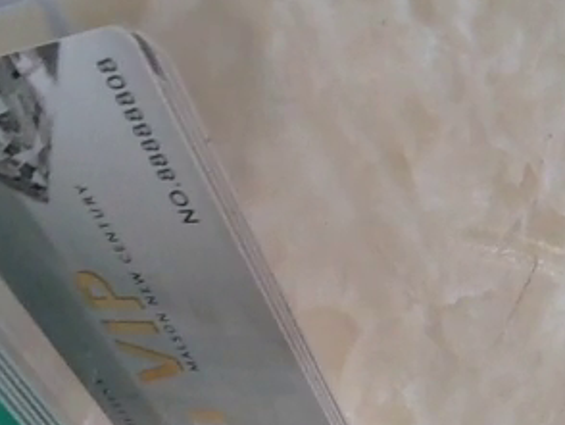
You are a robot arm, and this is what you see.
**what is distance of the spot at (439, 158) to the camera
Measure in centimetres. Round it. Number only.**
25

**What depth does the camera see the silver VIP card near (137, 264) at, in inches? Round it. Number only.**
5

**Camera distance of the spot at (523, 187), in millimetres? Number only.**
282

